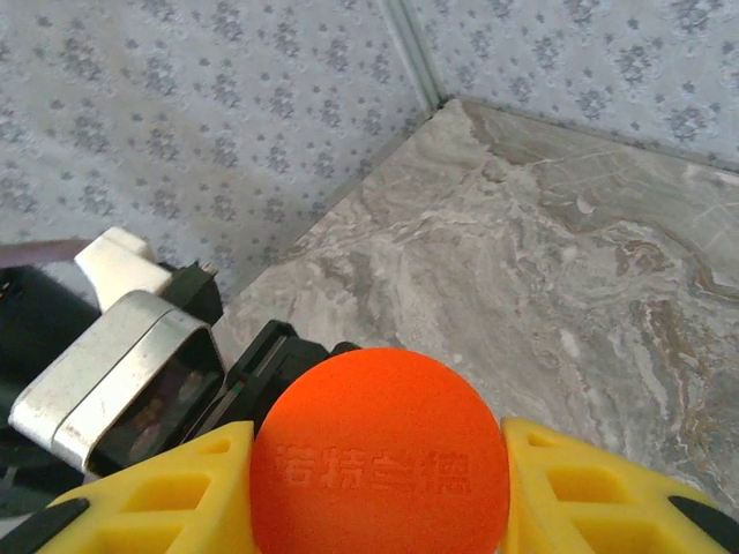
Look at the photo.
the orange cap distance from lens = 7.9 centimetres
